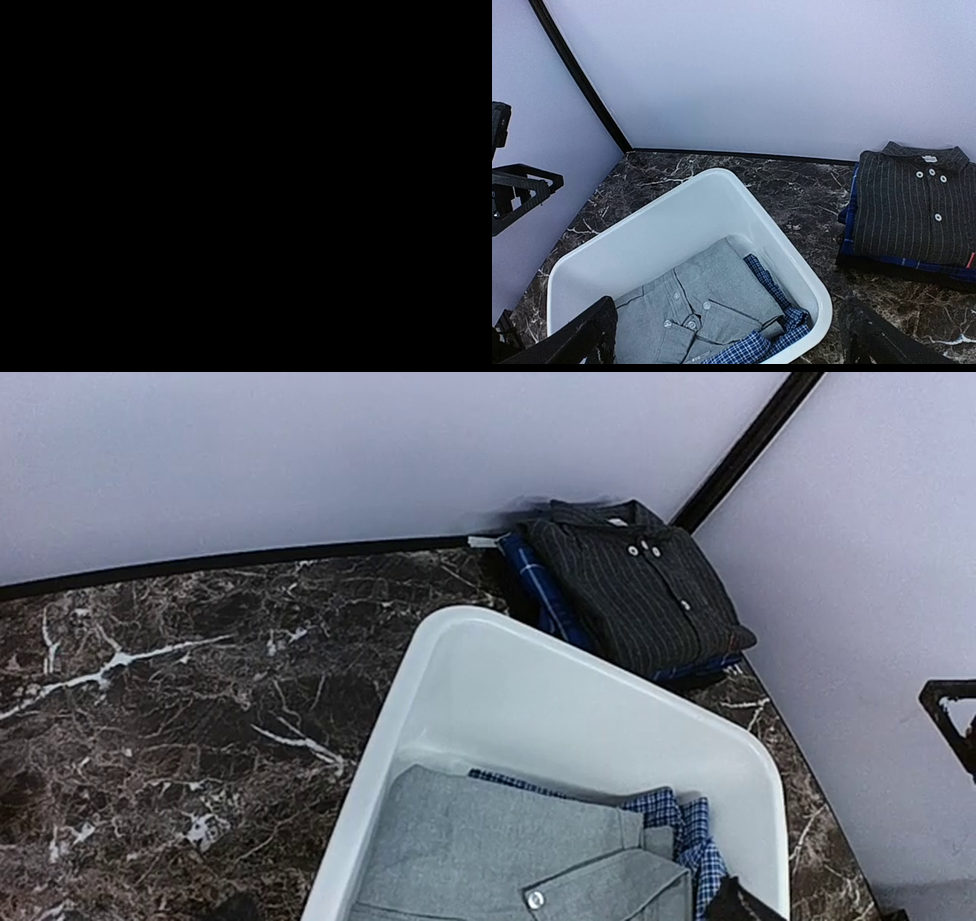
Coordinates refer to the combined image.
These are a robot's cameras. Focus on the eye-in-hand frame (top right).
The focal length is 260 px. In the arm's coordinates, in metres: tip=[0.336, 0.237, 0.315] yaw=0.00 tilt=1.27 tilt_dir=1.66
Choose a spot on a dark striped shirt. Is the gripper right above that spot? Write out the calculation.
Dark striped shirt: pixel (916, 206)
Spot straight below the gripper: (776, 355)
Gap right in the image ≈ 0.217 m
Gap up in the image ≈ 0.161 m
Image right, in the arm's axes = (cos(yaw), sin(yaw)) = (cos(0.00), sin(0.00)) = (1.000, 0.000)
Image up, in the arm's axes = (-sin(yaw), cos(yaw)) = (0.000, 1.000)
Move = gap right * image right + gap up * image up = 0.217 * (1.000, 0.000) + 0.161 * (0.000, 1.000) = (0.217, 0.161) m
New position = tip + move = (0.336, 0.237) + (0.217, 0.161) = (0.553, 0.398) m
Distance to move = sqrt(0.217^2 + 0.161^2) = 0.270 m
Lined up (within 0.02 m)? 0.270 >= 0.02, so no
